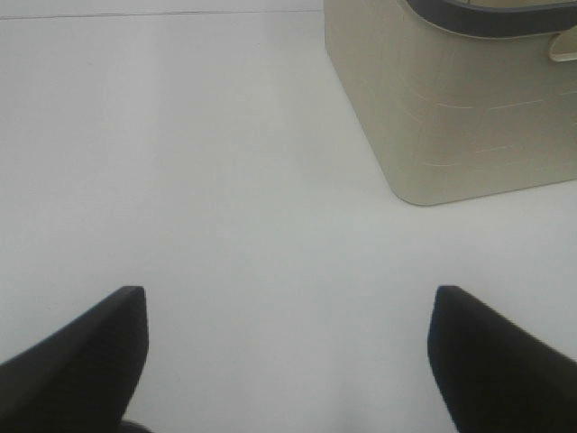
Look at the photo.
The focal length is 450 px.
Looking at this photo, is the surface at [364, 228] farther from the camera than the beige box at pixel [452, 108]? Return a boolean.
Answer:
true
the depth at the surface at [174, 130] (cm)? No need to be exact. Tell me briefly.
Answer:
Relative to the camera, the surface at [174, 130] sits at a depth of 52 centimeters.
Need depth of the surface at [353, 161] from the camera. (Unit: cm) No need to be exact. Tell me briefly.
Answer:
The surface at [353, 161] appears at a camera distance of 49 centimeters.
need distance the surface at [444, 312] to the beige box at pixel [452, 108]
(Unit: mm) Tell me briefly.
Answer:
Straight-line distance, the surface at [444, 312] to the beige box at pixel [452, 108]: 262 millimeters.
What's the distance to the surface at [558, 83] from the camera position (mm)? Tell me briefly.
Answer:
The range from the camera to the surface at [558, 83] is 336 millimeters.
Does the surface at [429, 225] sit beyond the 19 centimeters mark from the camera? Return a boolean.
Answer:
true
